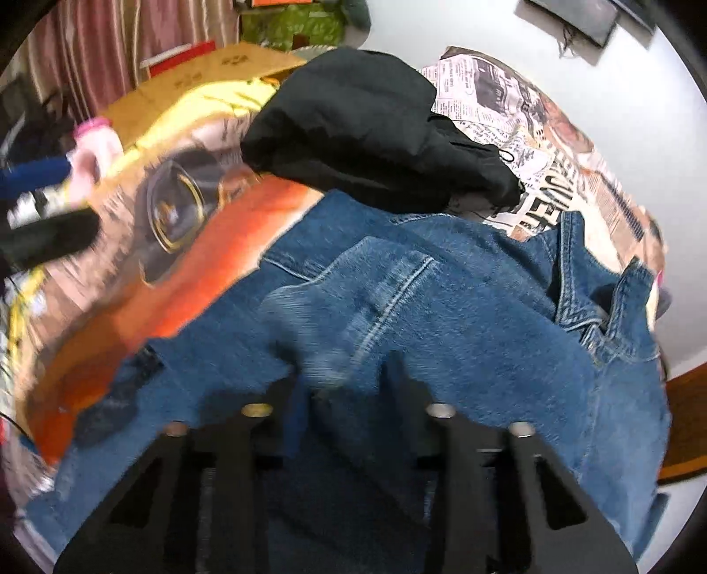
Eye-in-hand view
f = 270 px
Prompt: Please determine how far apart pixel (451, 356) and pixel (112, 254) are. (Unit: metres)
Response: Just about 0.306 m.

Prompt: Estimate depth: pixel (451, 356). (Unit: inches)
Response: I'd estimate 4.5 in.

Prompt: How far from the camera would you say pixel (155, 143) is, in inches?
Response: Somewhere near 8.9 in.

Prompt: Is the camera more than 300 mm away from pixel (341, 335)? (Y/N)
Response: N.

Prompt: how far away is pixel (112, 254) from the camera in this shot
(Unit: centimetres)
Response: 20.1 cm from the camera.

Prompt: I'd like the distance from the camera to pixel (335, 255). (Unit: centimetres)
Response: Maybe 17.1 cm.

